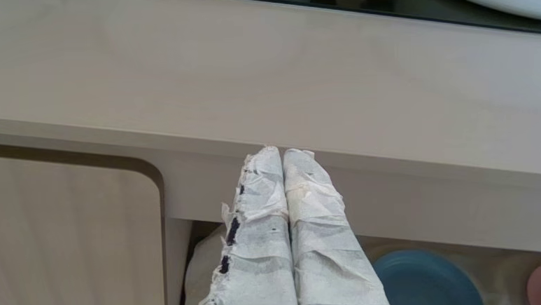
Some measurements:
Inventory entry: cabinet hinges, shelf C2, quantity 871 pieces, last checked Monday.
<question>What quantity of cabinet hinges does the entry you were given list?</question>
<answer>871 pieces</answer>
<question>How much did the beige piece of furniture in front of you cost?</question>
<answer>I can't tell its price from a photo.</answer>
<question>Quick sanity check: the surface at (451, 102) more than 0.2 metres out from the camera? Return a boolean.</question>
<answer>true</answer>
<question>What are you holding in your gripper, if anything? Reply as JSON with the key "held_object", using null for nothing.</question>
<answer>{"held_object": null}</answer>
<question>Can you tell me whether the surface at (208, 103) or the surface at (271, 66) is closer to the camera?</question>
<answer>the surface at (208, 103)</answer>
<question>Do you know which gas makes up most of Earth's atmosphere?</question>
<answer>Nitrogen</answer>
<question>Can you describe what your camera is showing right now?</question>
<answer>My two gripper fingers, wrapped in white tape, are in front of a pale beige surface with a rounded-corner panel on the left and some round coloured items lower down on the right.</answer>
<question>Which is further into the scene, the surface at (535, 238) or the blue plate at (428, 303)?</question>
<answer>the blue plate at (428, 303)</answer>
